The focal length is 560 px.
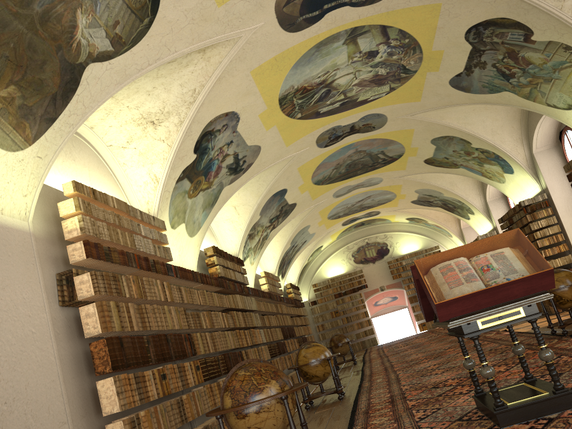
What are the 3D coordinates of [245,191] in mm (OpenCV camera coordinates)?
(-1373, -782, 18996)

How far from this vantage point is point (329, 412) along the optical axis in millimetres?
11259

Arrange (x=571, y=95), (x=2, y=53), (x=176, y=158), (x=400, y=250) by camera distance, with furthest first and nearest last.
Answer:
1. (x=400, y=250)
2. (x=571, y=95)
3. (x=176, y=158)
4. (x=2, y=53)

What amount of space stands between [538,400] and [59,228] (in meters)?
7.26

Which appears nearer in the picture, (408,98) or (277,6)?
(277,6)

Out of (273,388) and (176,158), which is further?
(176,158)

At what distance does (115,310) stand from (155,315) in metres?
1.65

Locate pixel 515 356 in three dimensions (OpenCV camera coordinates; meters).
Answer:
(4.43, 2.75, 10.89)

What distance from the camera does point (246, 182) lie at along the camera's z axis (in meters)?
17.2

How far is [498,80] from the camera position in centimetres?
1485

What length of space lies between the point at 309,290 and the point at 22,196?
30.2m

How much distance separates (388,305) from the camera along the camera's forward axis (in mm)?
38588

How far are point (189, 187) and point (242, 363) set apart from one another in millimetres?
7690

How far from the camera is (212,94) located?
11.9 metres

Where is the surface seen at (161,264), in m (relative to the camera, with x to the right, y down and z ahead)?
(-2.52, 1.02, 11.36)

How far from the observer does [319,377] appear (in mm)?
12874

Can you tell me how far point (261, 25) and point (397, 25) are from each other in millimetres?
3432

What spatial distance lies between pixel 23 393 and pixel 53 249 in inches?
101

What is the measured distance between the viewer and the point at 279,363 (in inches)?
805

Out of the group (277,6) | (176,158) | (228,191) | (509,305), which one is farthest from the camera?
(228,191)

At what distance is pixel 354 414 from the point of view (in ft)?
32.2

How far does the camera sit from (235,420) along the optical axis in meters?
6.36

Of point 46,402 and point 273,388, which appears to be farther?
point 46,402
